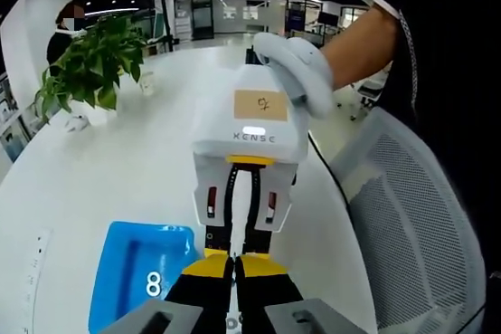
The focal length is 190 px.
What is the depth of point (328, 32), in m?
3.506
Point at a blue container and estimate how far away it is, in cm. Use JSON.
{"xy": [145, 258], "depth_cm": 23.5}
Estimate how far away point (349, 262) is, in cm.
21.9
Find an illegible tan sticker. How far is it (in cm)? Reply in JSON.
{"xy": [253, 104], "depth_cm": 8.7}
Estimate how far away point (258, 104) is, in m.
0.087
